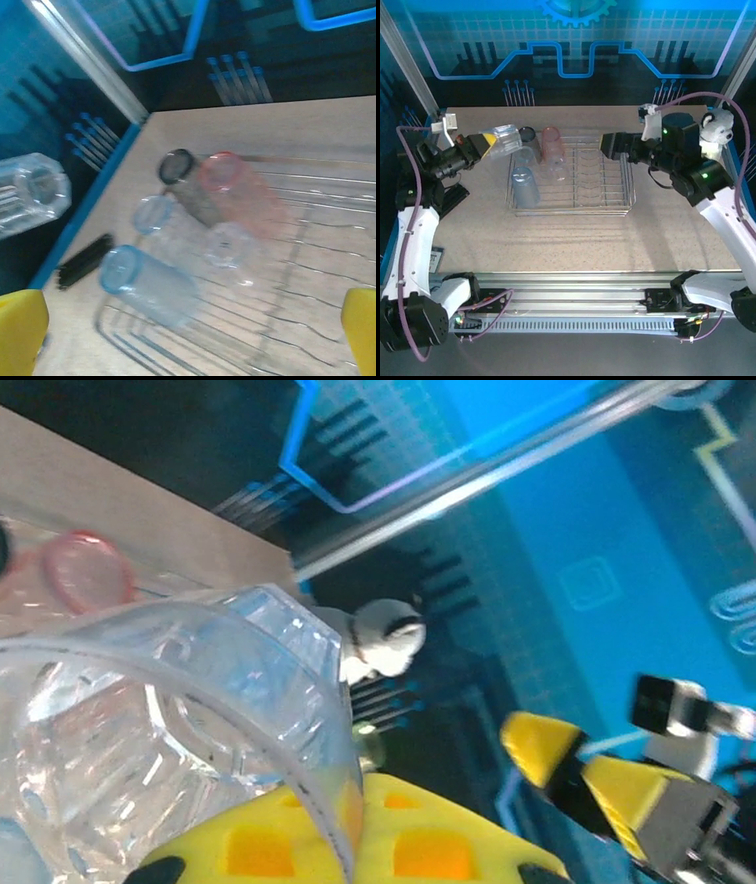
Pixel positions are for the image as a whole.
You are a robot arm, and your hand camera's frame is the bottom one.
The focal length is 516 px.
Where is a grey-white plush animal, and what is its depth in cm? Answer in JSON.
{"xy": [380, 636], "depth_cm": 76.2}
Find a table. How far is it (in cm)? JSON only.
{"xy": [65, 471], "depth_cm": 56.6}
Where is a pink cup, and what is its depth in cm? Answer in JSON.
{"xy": [83, 570], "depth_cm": 30.3}
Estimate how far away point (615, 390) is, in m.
0.82
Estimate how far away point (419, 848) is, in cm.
7.0
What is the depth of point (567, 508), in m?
0.87
